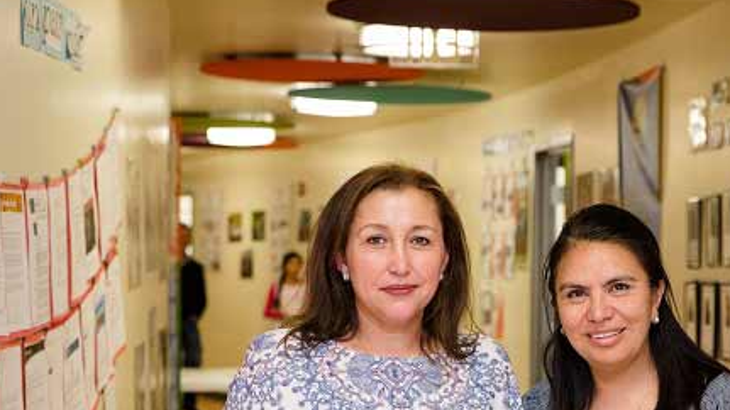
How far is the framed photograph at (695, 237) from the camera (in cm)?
727.7
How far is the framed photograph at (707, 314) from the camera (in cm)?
705.1
